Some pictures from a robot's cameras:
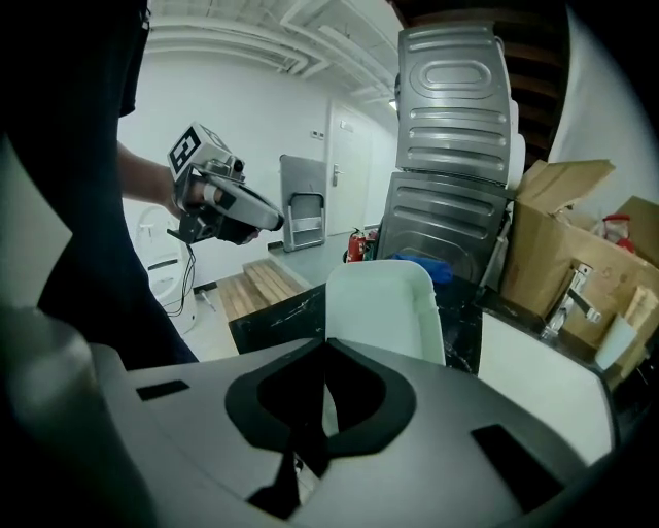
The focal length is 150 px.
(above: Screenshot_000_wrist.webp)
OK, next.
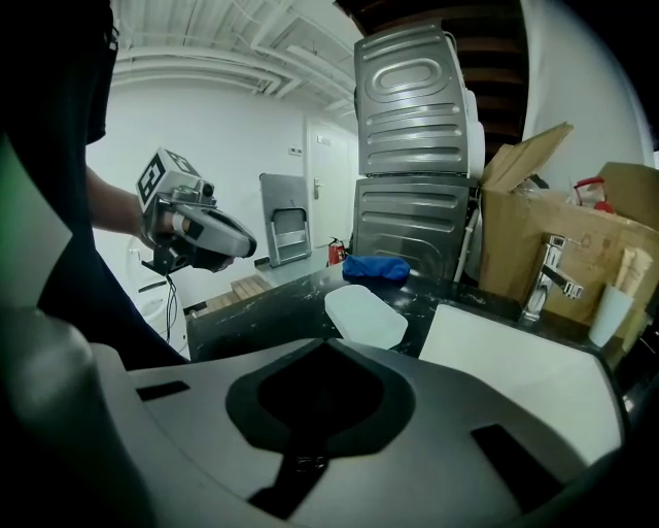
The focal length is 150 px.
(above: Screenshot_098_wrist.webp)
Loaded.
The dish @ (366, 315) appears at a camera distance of 8 inches.
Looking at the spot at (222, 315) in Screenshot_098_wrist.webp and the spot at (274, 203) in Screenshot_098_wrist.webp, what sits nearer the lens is the spot at (222, 315) in Screenshot_098_wrist.webp.
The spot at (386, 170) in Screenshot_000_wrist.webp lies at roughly 126 inches from the camera.
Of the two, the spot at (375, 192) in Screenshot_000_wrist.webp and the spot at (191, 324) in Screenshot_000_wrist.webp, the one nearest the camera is the spot at (191, 324) in Screenshot_000_wrist.webp.
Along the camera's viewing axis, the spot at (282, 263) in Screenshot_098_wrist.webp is 78 inches out.
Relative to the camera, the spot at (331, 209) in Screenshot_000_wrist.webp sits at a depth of 99 inches.
